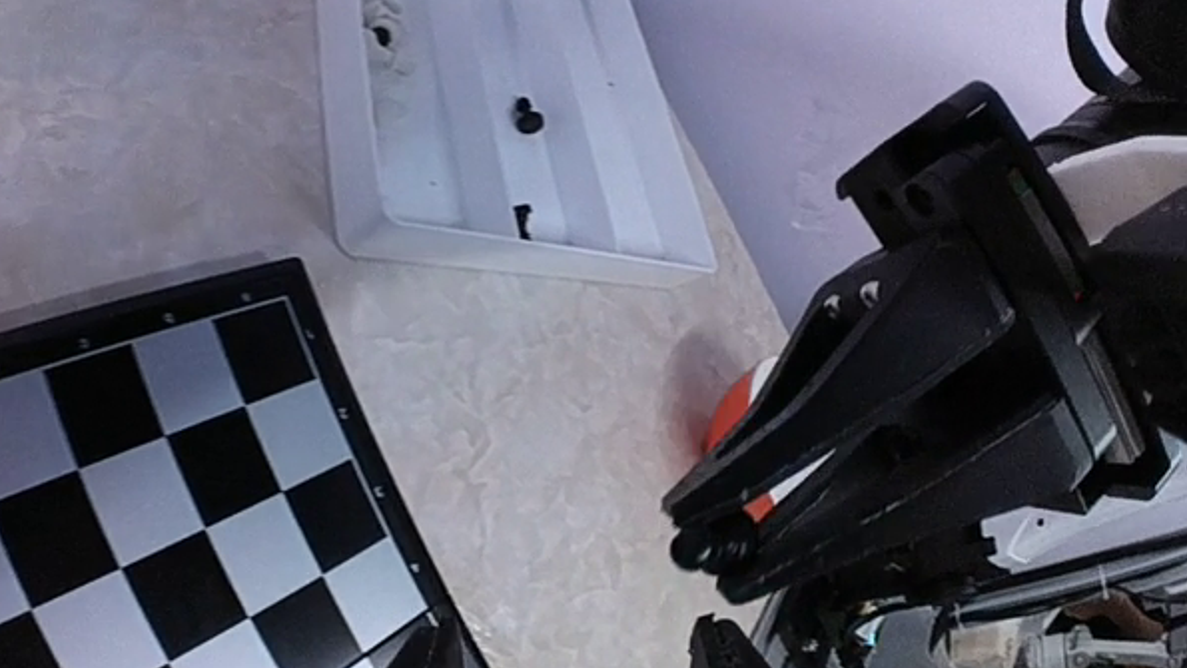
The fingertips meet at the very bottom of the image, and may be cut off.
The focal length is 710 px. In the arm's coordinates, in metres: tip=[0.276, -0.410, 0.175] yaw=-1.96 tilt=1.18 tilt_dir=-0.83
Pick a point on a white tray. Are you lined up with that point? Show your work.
White tray: at (495, 12)
Going straight down, the gripper lands at: (225, 644)
Offset right in the image ≈ 0.092 m
Offset up in the image ≈ 0.386 m
Image right, in the arm's axes = (cos(yaw), sin(yaw)) = (cos(-1.96), sin(-1.96)) = (-0.379, -0.925)
Image up, in the arm's axes = (-sin(yaw), cos(yaw)) = (0.925, -0.379)
Move = offset right * image right + offset up * image up = 0.092 * (-0.379, -0.925) + 0.386 * (0.925, -0.379) = (0.322, -0.231) m
New position = tip + move = (0.276, -0.410) + (0.322, -0.231) = (0.598, -0.641) m
Length of the move = sqrt(0.322^2 + (-0.231)^2) = 0.396 m
Lined up (within 0.02 m)? 0.396 >= 0.02, so no
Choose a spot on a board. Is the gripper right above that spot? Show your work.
Board: at (180, 571)
Going straight down, the gripper lands at: (225, 644)
Offset right in the image ≈ -0.018 m
Offset up in the image ≈ 0.021 m
Image right, in the arm's axes = (cos(yaw), sin(yaw)) = (cos(-1.96), sin(-1.96)) = (-0.379, -0.925)
Image up, in the arm's axes = (-sin(yaw), cos(yaw)) = (0.925, -0.379)
Move = offset right * image right + offset up * image up = -0.018 * (-0.379, -0.925) + 0.021 * (0.925, -0.379) = (0.026, 0.009) m
New position = tip + move = (0.276, -0.410) + (0.026, 0.009) = (0.302, -0.401) m
Length of the move = sqrt(0.026^2 + 0.009^2) = 0.028 m
Lined up (within 0.02 m)? 0.028 >= 0.02, so no
